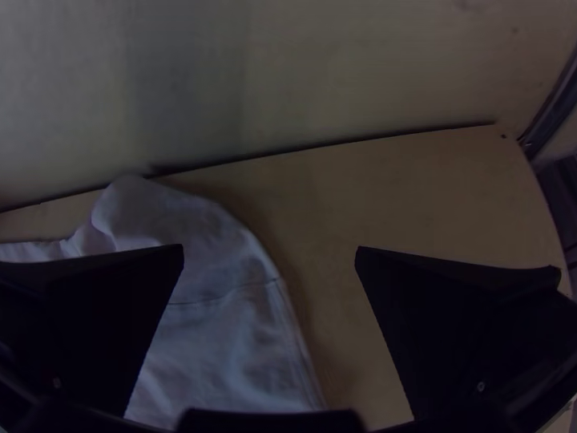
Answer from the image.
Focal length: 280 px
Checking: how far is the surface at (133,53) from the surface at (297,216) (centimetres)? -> 18.2 cm.
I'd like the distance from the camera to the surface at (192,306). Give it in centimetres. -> 20.4 cm.
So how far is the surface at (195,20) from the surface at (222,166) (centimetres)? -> 14.1 cm.
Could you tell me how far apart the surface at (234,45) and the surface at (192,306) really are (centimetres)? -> 19.9 cm.
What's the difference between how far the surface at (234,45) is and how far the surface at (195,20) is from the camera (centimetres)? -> 2.4 cm.
